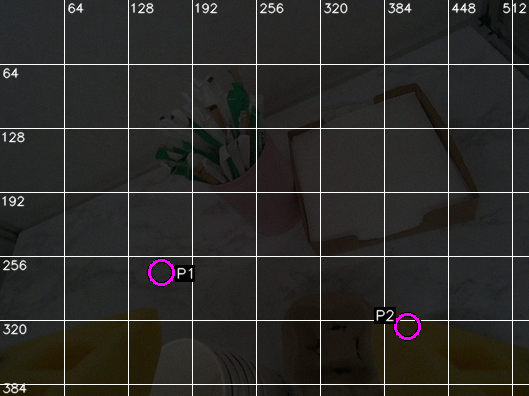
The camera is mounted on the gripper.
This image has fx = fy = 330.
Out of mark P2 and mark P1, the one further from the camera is mark P1.
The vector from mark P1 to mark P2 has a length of 0.551 m.
